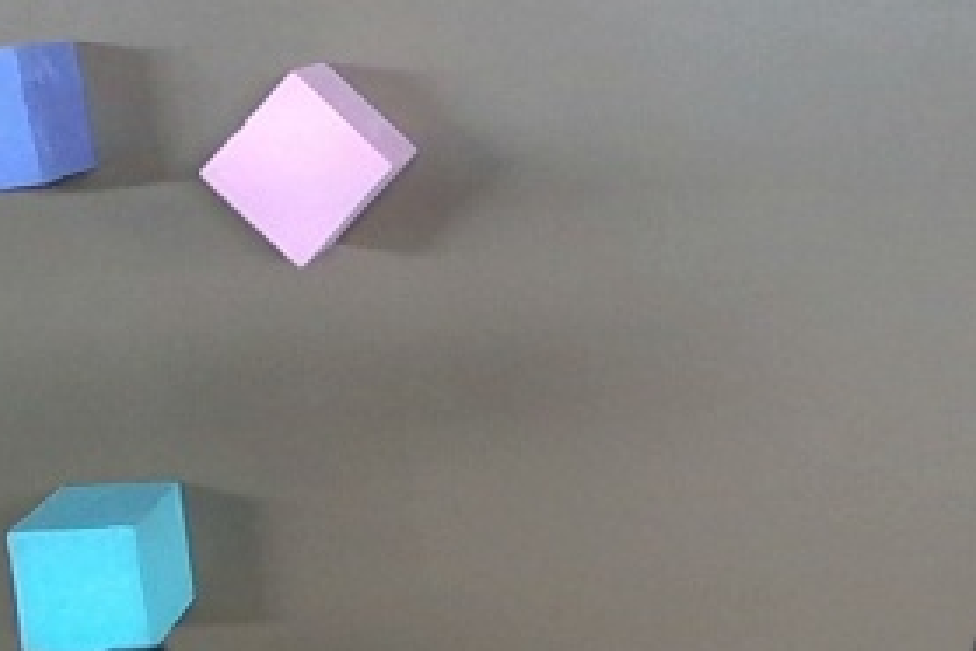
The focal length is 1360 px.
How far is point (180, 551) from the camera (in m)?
0.65
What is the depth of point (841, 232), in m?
0.63
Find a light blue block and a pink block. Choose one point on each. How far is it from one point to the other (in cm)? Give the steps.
Light blue block: pixel (96, 561), depth ≈ 59.9 cm
Pink block: pixel (316, 152), depth ≈ 57.0 cm
Gap across the image ≈ 21.1 cm
Depth gap = 59.9 − 57.0 = 2.9 cm
Straight-line distance = √(gap across the image² + depth gap²) = √(21.1² + 2.9²) = 21.3 cm
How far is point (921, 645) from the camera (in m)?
0.66
